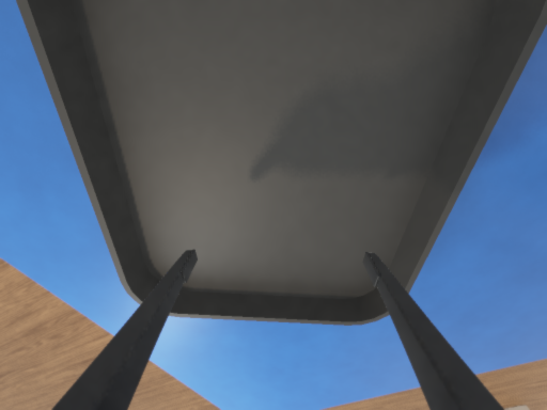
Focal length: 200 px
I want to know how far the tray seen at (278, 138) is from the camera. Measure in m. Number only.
0.160
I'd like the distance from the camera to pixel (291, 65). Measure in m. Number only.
0.139
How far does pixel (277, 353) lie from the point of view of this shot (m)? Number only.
0.297
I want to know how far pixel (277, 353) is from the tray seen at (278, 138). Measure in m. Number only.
0.307
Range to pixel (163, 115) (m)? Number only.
0.153
